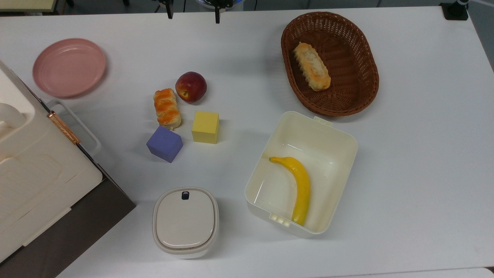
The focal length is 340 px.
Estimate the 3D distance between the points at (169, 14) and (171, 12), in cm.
1.2
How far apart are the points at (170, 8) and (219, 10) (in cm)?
9.4
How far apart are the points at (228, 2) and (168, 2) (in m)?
0.116
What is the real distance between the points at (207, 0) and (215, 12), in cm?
3.4
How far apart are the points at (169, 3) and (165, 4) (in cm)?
0.7
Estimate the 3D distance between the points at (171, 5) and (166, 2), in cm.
2.6
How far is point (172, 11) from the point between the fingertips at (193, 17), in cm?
4.3
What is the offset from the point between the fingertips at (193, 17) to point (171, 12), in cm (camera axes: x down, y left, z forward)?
-0.8, 4.2, -0.7
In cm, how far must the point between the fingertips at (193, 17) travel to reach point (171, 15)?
4.4
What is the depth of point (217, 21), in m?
0.667
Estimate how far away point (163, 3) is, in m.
0.636
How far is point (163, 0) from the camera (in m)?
0.630
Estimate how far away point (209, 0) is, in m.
0.614
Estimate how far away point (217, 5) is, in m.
0.630
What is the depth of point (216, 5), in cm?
62.9
